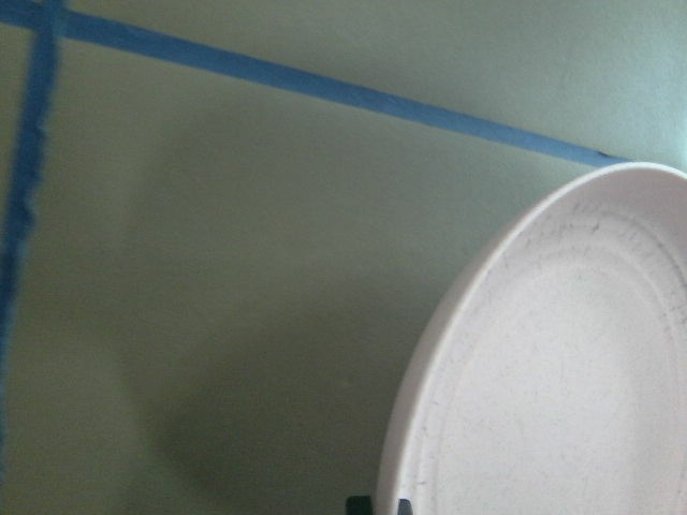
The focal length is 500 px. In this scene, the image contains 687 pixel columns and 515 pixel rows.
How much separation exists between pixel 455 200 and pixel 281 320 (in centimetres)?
11.2

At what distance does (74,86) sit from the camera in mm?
180

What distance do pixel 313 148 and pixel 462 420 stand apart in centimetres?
12.9

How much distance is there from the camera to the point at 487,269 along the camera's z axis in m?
0.15

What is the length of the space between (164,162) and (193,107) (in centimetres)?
2.5

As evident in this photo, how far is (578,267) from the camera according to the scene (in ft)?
0.67

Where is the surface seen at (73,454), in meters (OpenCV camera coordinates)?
(-0.102, 0.073, 0.187)

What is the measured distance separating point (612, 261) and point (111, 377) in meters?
0.21

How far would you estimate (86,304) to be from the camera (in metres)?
0.19

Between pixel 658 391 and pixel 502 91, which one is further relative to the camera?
pixel 502 91

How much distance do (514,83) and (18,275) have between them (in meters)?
0.25

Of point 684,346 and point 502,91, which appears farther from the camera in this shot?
point 502,91

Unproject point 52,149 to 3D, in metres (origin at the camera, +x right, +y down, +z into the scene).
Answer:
(-0.105, -0.039, 0.178)

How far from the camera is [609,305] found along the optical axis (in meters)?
0.22

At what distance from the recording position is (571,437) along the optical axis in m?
0.21

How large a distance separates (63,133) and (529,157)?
233 mm

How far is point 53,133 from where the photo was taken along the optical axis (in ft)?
0.58

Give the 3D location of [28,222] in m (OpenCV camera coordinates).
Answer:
(-0.112, -0.013, 0.176)

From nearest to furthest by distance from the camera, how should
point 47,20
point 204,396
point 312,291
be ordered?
point 47,20
point 204,396
point 312,291

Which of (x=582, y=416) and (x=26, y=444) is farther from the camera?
(x=582, y=416)

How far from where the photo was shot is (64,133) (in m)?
0.18

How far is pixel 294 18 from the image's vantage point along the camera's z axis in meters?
0.21

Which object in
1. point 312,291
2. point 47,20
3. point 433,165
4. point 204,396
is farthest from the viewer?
point 433,165
